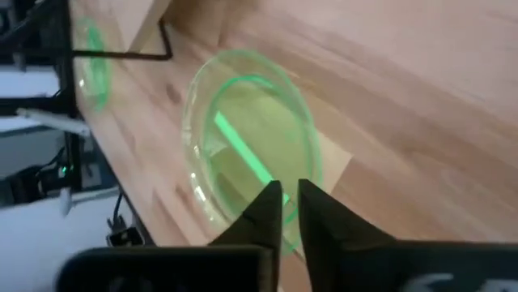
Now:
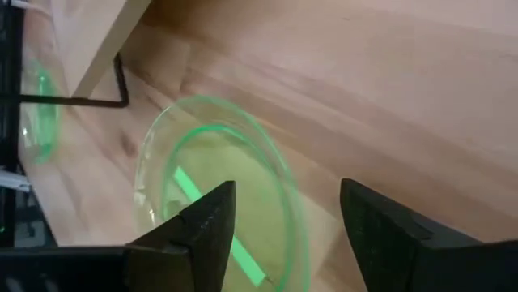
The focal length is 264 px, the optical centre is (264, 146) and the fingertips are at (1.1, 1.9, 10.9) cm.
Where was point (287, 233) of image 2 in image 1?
[307, 165]
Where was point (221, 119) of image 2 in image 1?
[254, 71]
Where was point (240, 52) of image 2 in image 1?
[270, 8]
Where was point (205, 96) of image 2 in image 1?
[240, 49]
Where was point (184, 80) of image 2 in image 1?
[222, 35]
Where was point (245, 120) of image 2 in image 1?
[275, 71]
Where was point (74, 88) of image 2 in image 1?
[129, 44]
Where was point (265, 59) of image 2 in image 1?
[292, 15]
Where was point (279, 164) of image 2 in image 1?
[302, 108]
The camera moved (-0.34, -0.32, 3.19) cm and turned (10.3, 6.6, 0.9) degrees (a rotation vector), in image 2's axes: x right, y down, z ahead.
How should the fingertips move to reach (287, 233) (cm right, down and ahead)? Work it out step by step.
Match in image 1: (307, 165)
Lens distortion: small
With the camera's turn undone = (307, 165) rotated by (-10.3, -6.6, -0.9) degrees = (278, 213)
Shift in y = 213 - 233 = -20 px
Pixels from centre = 213 - 146 = 67 px
Depth = (focal length · move down - pixels from centre · move ahead) / shift = (264 · (-0.32) - 67 · 3.19) / (-20) = (-84.48 - 213.73) / (-20) = -298.21 / (-20) = 14.9 cm
Right of the camera = (x - centre x) · depth / focal length = (287 - 264) · 14.9 / 264 = 1.3 cm
Down from the camera = (y - centre y) · depth / focal length = (233 - 146) · 14.9 / 264 = 4.9 cm
Offset = (right, down, depth) - fingertips = (1.3, 4.9, 14.9) - (1.1, 1.9, 10.9) = (0.2, 3.0, 4.0) cm
Is that point where the fingertips would close? no
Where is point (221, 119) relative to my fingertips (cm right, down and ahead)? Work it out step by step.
Match in image 1: (254, 71)
Lens distortion: small
With the camera's turn undone = (254, 71) rotated by (-10.3, -6.6, -0.9) degrees = (223, 120)
Shift in x = 223 - 221 = 2 px, too small to triangulate
Estimated depth ≈ 16.9 cm
Right of the camera = (x - centre x) · depth / focal length = (221 - 264) · 16.9 / 264 = -2.8 cm
Down from the camera = (y - centre y) · depth / focal length = (119 - 146) · 16.9 / 264 = -1.7 cm
Offset = (right, down, depth) - fingertips = (-2.8, -1.7, 16.9) - (1.1, 1.9, 10.9) = (-3.9, -3.6, 6.0) cm
Is that point where the fingertips would close? no
